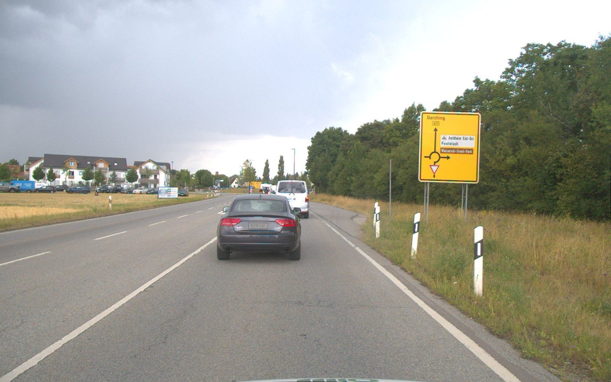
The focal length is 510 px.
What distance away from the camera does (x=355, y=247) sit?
1394cm

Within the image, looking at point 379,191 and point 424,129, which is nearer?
point 424,129

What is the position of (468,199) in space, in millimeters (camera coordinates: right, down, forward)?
(10281, 717, 33369)

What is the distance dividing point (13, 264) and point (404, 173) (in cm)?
3806

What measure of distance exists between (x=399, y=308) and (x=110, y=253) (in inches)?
315

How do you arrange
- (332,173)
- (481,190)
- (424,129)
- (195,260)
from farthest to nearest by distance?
(332,173) > (481,190) > (424,129) > (195,260)

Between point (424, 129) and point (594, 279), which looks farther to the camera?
point (424, 129)

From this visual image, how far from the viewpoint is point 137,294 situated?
7503mm

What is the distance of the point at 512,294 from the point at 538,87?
26369 mm

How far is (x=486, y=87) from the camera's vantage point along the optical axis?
55.7 m

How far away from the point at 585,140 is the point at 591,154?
175cm

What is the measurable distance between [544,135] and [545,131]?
67cm

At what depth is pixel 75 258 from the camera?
37.3 feet

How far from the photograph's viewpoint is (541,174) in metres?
25.9

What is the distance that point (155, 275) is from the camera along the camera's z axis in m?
9.09

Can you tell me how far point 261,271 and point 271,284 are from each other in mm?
1498

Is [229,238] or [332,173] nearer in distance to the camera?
[229,238]

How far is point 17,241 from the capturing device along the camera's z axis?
589 inches

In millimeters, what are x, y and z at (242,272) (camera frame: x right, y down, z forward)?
(-1286, 1504, 9648)

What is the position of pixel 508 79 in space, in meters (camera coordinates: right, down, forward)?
(19.66, -10.33, 51.17)

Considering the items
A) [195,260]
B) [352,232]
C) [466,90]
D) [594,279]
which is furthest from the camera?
[466,90]

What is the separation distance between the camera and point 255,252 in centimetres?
1059

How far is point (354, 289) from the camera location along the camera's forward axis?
803 centimetres
